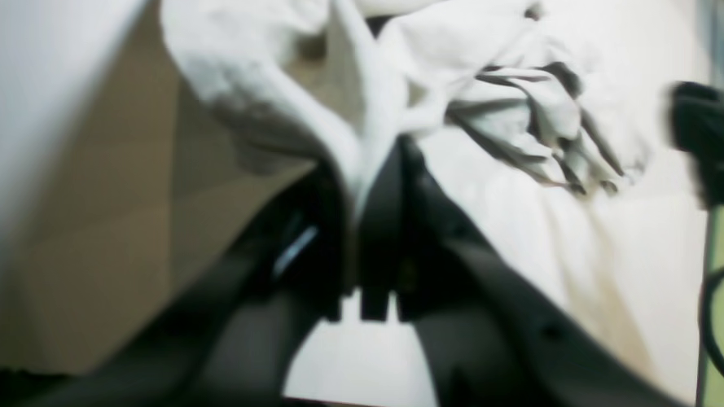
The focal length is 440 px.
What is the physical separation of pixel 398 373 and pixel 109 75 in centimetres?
27.7

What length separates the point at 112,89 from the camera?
234 millimetres

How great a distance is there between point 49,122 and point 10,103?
1.8cm

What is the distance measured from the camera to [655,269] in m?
0.62

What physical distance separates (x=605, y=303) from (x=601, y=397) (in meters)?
0.56

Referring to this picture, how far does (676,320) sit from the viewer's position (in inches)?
25.68

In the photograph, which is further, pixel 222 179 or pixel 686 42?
pixel 686 42

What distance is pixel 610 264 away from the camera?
1.784ft

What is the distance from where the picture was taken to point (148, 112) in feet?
0.80

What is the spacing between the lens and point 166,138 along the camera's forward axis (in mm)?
248

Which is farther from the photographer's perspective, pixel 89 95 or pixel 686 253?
pixel 686 253

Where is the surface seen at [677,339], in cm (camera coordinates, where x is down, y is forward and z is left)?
(19.9, 64.8, -46.2)

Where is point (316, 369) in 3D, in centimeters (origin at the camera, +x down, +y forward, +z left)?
(11.1, 30.0, 3.1)

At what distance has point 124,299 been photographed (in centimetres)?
23.3

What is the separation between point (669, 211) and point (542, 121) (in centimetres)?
38.8

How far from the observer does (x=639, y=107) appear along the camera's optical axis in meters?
0.61

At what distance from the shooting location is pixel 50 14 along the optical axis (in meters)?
0.22

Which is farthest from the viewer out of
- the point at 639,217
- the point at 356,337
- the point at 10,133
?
the point at 639,217

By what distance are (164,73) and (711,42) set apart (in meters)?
0.95

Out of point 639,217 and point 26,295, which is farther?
point 639,217

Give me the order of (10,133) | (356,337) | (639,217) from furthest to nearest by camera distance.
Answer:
1. (639,217)
2. (356,337)
3. (10,133)

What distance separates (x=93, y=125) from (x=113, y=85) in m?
0.02

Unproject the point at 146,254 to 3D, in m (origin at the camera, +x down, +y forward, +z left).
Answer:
(0.027, 0.240, 0.116)
